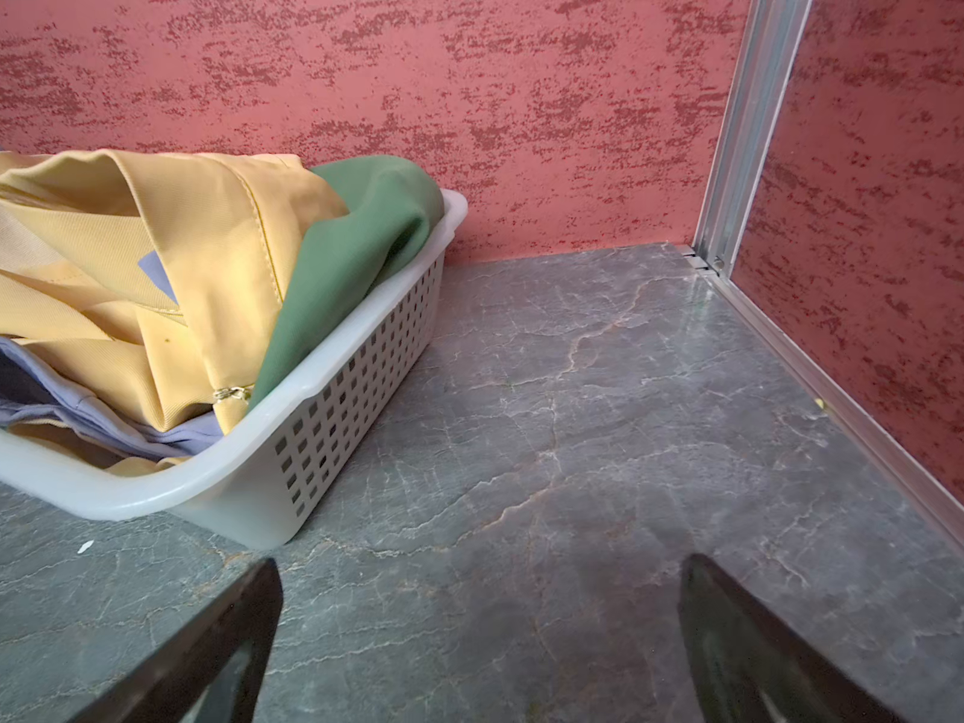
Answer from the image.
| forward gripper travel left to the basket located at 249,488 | 6.5 centimeters |
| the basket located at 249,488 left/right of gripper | Left |
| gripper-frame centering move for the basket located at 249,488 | Left: 9.0 centimeters and down: 3.5 centimeters |
